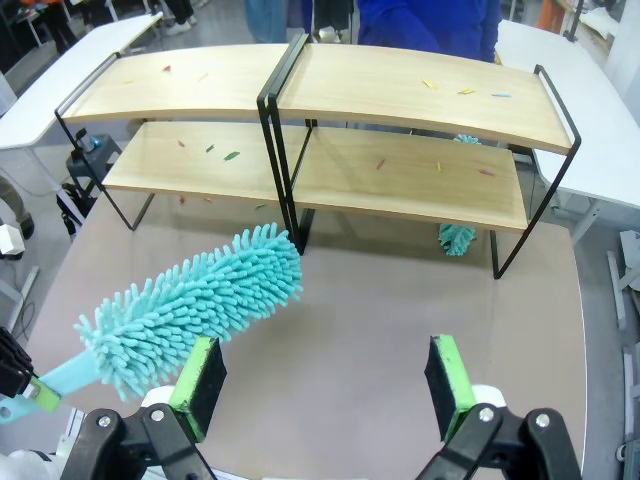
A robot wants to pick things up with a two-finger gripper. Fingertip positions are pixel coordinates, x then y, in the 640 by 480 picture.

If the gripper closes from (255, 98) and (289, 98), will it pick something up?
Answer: No

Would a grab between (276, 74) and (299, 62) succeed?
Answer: No

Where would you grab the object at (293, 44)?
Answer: [[264, 69], [311, 68]]

